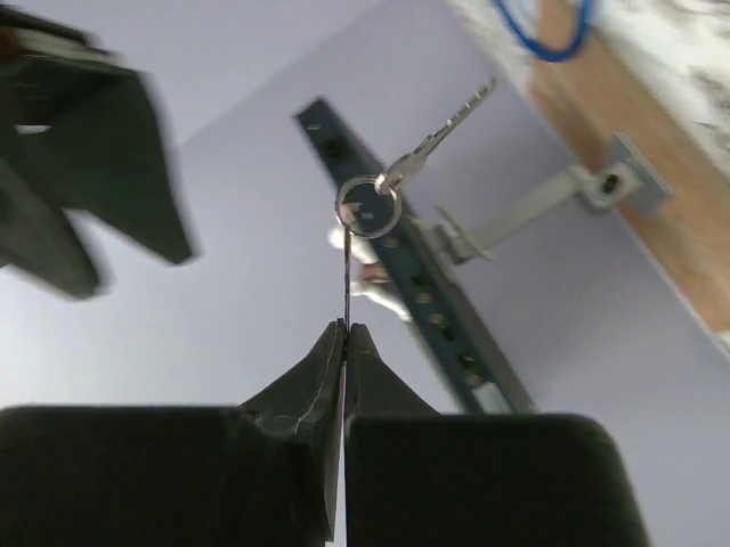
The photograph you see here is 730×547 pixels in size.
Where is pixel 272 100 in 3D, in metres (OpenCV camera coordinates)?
(-0.196, -0.364, 0.910)

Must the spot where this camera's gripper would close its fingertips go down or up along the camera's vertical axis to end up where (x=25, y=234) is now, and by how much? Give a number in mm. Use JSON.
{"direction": "up", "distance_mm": 32}

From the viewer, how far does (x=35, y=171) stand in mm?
130

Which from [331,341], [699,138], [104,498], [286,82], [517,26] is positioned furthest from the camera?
[286,82]

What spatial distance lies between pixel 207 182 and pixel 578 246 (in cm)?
71.0

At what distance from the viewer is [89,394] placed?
2.882 ft

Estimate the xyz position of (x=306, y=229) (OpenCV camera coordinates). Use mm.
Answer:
(-115, -92, 834)

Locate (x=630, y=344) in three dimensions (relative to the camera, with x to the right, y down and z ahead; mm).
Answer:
(396, 100, 670)

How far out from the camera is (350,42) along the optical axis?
2.931ft

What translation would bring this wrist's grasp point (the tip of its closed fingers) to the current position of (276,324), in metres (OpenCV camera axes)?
(-0.159, 0.063, 0.661)

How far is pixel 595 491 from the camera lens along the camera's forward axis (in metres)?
0.030

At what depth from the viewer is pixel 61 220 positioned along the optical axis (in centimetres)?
13.2

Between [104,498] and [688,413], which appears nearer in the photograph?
[104,498]

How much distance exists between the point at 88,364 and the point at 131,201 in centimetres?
86.9

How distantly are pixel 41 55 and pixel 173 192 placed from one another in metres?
0.061

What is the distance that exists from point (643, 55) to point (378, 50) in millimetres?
560

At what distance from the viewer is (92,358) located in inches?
35.14

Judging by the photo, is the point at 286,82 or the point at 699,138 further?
the point at 286,82

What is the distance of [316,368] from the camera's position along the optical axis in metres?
0.102

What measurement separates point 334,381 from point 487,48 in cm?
83.6

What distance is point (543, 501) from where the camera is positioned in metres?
0.029

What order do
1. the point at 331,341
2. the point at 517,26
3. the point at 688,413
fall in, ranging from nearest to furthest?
the point at 331,341, the point at 517,26, the point at 688,413

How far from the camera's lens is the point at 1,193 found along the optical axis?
5.14 inches

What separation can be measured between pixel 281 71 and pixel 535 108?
51.4 centimetres

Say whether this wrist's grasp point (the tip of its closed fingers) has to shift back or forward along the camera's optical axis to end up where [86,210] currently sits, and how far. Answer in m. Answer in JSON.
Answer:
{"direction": "forward", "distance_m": 0.043}

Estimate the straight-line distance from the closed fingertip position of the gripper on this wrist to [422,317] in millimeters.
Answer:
313
